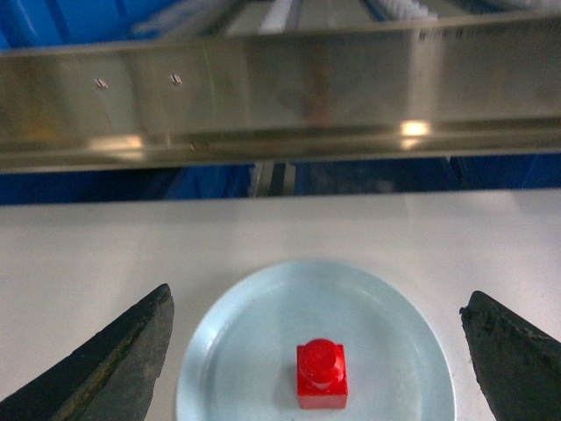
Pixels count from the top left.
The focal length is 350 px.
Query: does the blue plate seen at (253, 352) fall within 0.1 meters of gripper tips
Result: no
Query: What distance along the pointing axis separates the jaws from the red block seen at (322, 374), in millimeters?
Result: 50 millimeters
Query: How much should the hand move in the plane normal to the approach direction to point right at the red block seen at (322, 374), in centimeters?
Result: 1.1 centimeters right, 10.5 centimeters down
